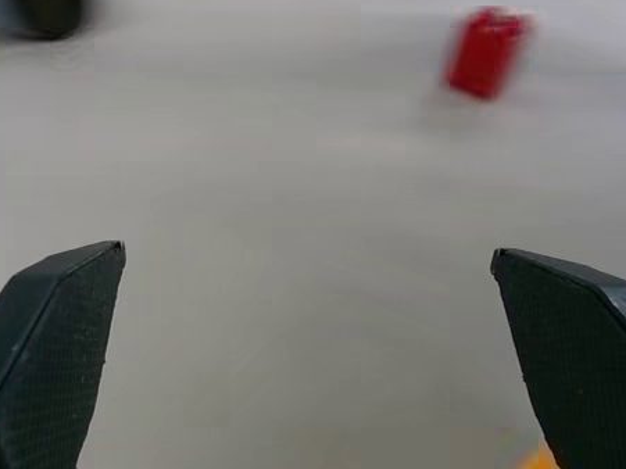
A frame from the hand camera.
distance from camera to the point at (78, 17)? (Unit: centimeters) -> 30.4 cm
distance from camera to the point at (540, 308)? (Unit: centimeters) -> 9.0 cm
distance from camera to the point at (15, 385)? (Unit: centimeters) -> 5.9 cm
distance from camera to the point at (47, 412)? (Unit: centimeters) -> 6.5 cm
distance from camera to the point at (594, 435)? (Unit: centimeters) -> 7.5 cm
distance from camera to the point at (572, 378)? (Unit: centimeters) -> 8.0 cm
